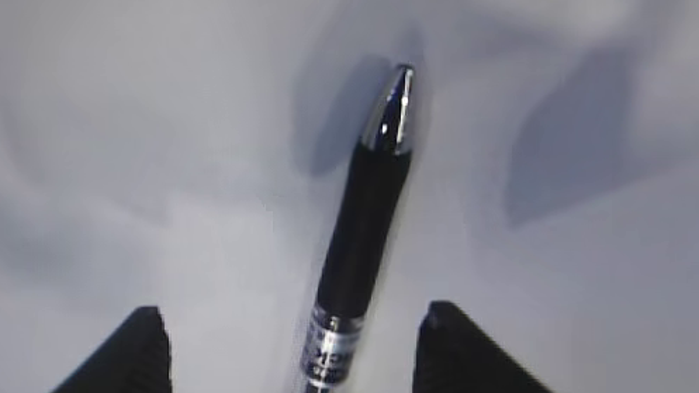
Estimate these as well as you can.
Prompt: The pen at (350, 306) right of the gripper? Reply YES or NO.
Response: YES

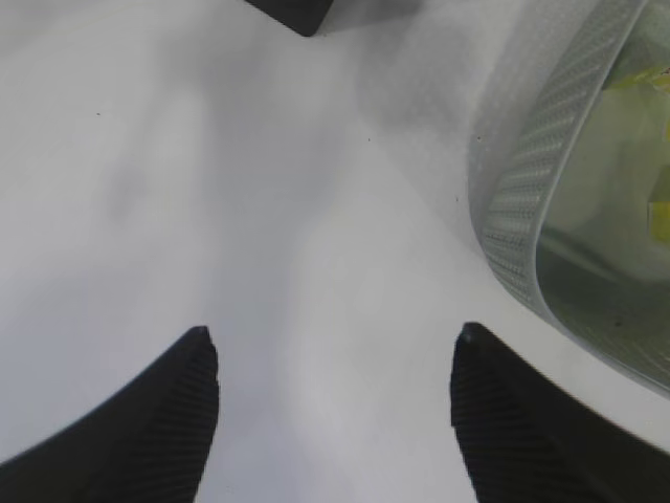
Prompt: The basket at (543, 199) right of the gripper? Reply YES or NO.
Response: YES

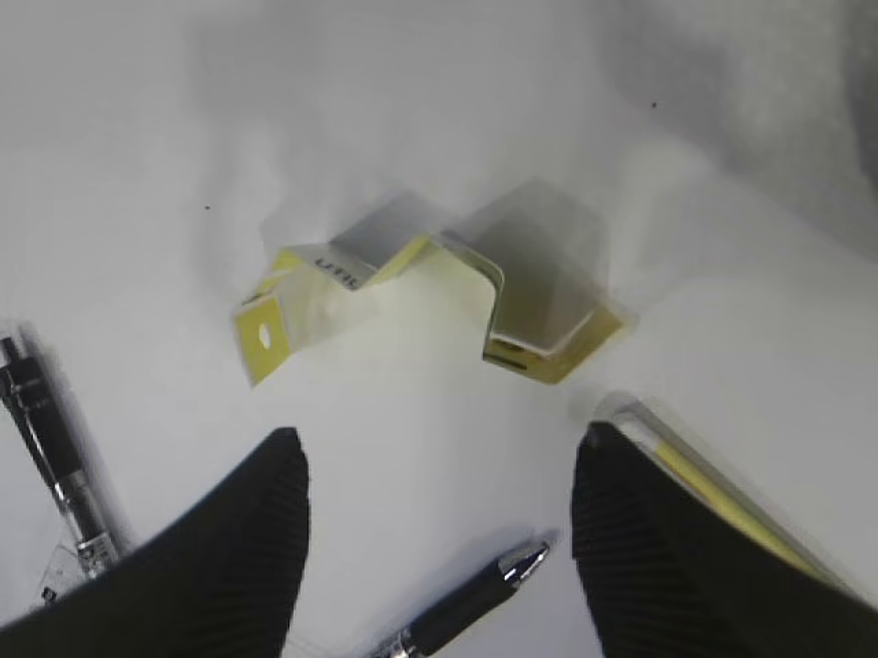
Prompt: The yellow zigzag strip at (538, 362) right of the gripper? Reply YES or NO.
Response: YES

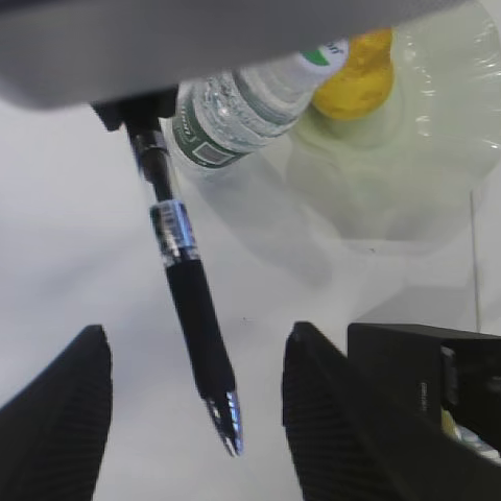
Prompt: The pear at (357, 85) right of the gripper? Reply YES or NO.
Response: YES

